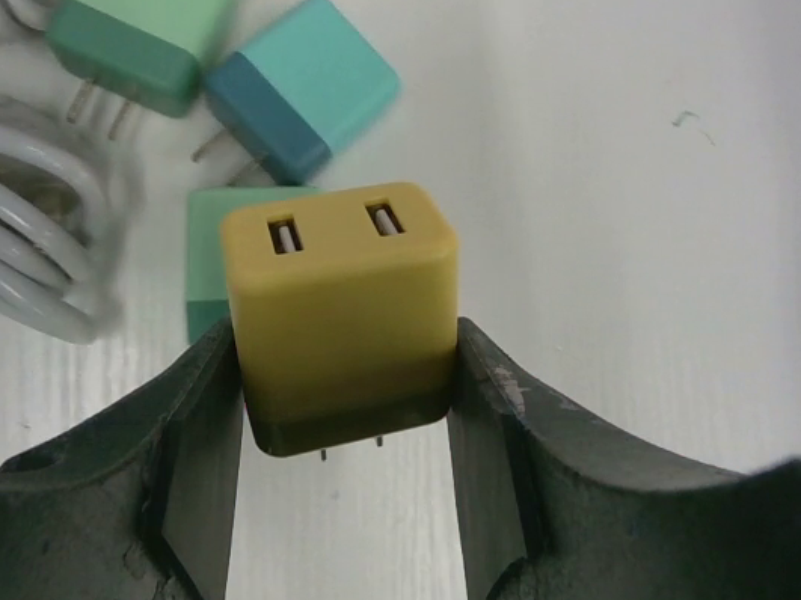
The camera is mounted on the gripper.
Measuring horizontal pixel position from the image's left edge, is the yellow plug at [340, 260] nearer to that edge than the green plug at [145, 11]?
No.
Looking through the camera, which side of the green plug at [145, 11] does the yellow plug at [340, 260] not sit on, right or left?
Left.
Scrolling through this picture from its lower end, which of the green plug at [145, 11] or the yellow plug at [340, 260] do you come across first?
The yellow plug.
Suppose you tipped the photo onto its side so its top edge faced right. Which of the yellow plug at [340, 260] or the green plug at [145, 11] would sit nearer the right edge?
The green plug.
